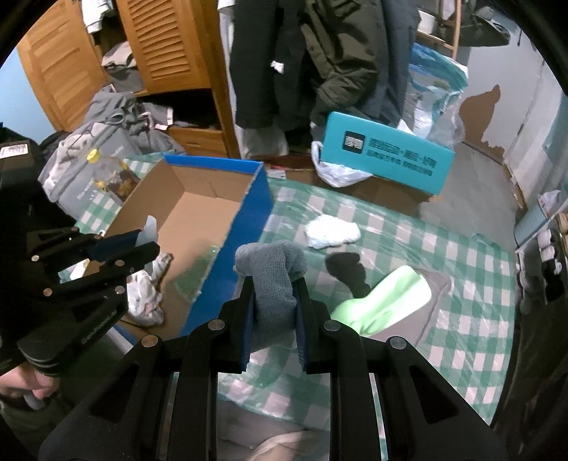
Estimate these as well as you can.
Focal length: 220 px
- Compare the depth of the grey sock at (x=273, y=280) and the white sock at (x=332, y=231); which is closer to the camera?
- The grey sock.
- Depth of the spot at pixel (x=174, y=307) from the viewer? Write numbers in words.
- Thirty-three centimetres.
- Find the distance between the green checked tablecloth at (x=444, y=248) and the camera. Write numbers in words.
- Thirty-three centimetres.
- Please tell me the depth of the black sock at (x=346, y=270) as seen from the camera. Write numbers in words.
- Thirty-two centimetres.
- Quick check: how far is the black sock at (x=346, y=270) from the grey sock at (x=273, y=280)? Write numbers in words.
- Twenty-four centimetres.
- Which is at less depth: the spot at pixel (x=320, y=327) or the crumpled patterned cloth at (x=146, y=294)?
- The spot at pixel (x=320, y=327).
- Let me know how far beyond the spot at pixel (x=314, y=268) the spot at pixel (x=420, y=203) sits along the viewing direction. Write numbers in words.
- Twenty-one centimetres.
